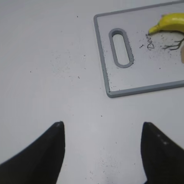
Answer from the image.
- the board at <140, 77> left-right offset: Right 8 cm.
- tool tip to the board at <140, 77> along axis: 25 cm.
